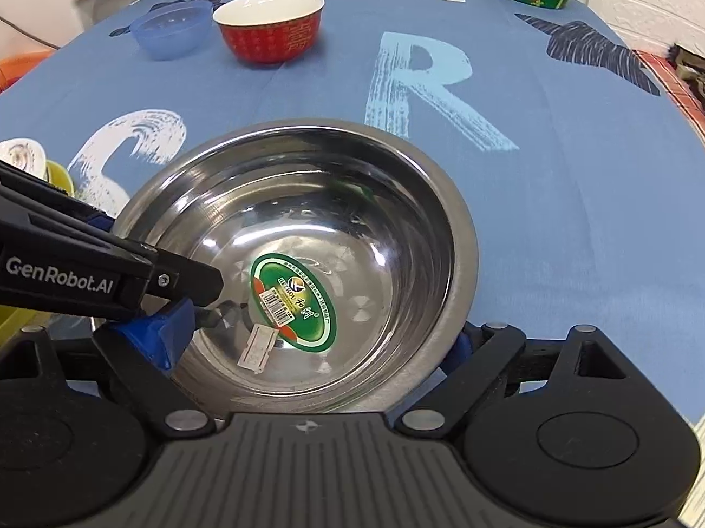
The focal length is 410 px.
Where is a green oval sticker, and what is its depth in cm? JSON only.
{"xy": [292, 299], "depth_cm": 15.7}
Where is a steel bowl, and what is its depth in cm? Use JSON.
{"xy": [352, 204], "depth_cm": 17.0}
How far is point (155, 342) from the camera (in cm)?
9.8
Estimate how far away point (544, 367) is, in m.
0.076
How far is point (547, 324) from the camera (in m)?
0.167
